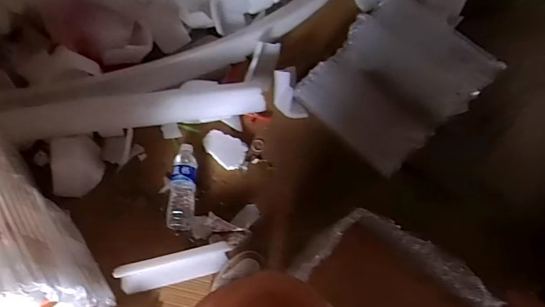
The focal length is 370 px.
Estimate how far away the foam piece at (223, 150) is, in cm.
97.7
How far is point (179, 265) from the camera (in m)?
0.841
